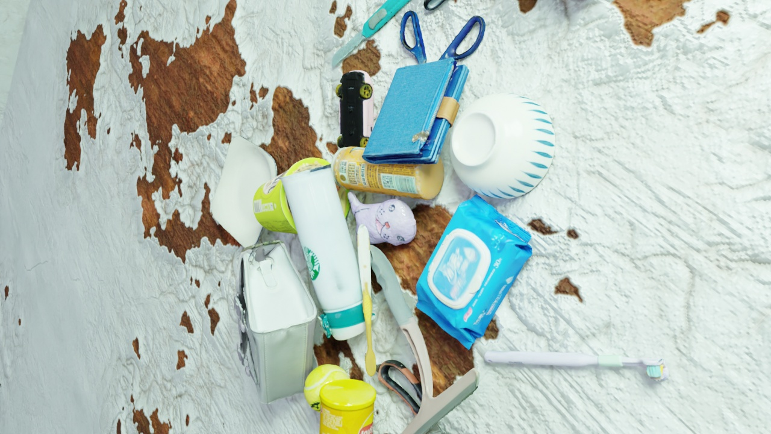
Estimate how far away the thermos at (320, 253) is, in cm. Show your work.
Edge pixels: (305, 170), (354, 337)
Real span parallel to the image plane ≈ 22.6 cm
Apparent span = √((354 - 305)² + (337 - 170)²) = 174 px
Focal length ≈ 550 px
Distance from the camera = focal length × real span / apparent span = 550 × 22.6 / 174 = 71.4 cm
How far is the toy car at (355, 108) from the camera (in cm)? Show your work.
Edge pixels: (353, 70), (357, 146)
Real span parallel to the image plane ≈ 10.5 cm
Apparent span = √((357 - 353)² + (146 - 70)²) = 76 px
Distance from the camera = focal length × real span / apparent span = 550 × 10.5 / 76 = 76.0 cm
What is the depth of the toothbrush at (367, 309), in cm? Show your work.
Edge pixels: (362, 224), (369, 375)
Real span parallel to the image plane ≈ 19.3 cm
Apparent span = √((369 - 362)² + (375 - 224)²) = 151 px
Distance from the camera = focal length × real span / apparent span = 550 × 19.3 / 151 = 70.3 cm
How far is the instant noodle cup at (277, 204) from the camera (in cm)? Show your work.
Edge pixels: (255, 217), (344, 188)
Real span parallel to the image plane ≈ 13.7 cm
Apparent span = √((344 - 255)² + (217 - 188)²) = 94 px
Distance from the camera = focal length × real span / apparent span = 550 × 13.7 / 94 = 80.2 cm
